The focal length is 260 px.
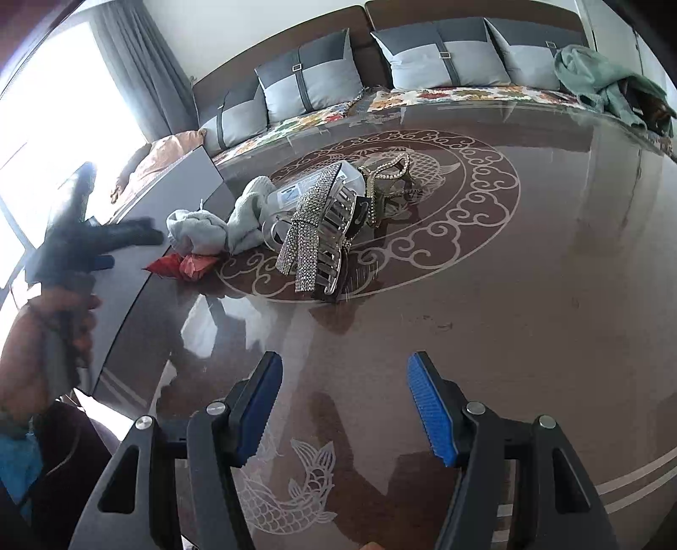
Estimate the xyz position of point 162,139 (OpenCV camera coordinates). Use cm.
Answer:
(-119.1, -99.7, 119.7)

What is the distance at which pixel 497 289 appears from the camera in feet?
0.449

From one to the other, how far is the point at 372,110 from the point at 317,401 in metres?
0.948

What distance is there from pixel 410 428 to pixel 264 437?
81 mm

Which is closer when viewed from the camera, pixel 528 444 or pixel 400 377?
pixel 528 444

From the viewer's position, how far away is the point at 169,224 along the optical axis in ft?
0.749

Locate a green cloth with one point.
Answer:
(609, 81)

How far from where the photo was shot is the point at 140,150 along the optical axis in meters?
1.169

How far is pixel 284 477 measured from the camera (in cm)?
10.8

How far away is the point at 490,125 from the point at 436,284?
0.330m

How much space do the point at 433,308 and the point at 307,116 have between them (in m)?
1.296

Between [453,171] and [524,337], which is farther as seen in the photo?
[453,171]

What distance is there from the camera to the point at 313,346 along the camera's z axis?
0.513 feet

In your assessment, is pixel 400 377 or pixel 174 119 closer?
pixel 400 377

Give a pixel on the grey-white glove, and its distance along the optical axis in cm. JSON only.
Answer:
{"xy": [220, 224], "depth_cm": 23.2}

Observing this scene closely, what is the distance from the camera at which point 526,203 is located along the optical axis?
0.171m

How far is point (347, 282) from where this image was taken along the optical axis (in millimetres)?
180

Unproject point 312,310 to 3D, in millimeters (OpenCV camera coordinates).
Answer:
(-20, 13, 175)

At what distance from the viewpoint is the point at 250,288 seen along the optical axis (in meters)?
0.214
